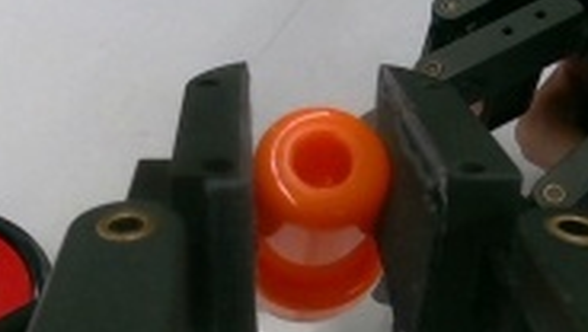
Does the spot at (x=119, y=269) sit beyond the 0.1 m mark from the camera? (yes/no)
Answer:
no
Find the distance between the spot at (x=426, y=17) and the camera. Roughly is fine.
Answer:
0.37 m
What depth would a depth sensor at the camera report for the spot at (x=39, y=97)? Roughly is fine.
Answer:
0.27 m
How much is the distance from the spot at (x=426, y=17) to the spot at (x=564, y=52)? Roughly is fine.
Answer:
0.18 m
